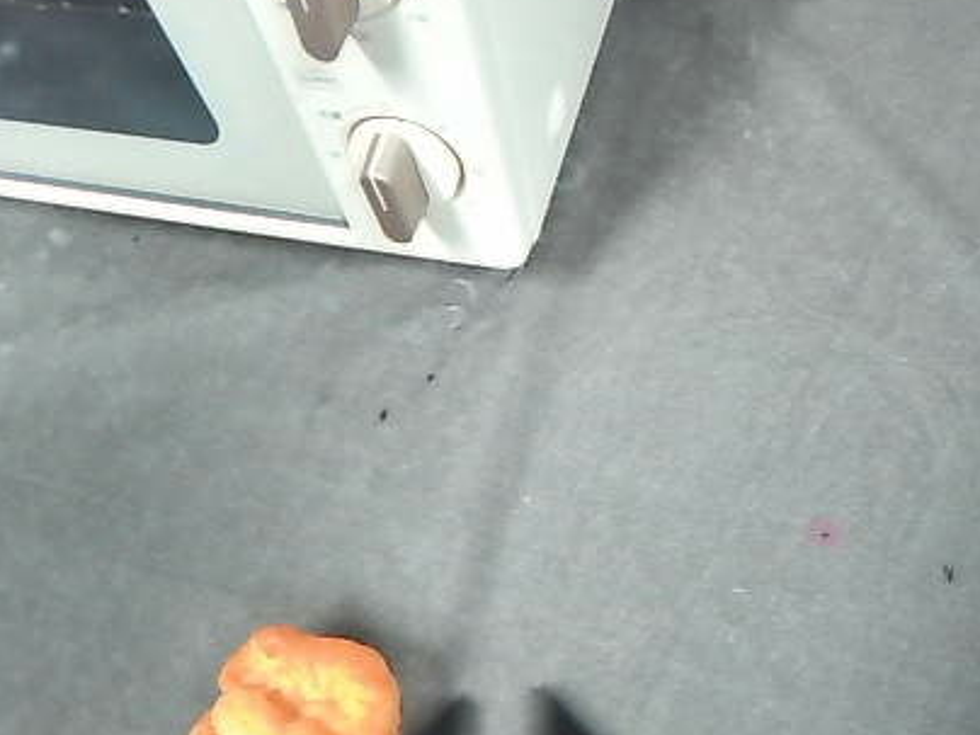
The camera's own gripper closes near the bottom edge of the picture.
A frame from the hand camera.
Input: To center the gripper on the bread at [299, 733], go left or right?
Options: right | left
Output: left
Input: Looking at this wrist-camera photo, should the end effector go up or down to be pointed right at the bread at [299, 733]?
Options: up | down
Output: down
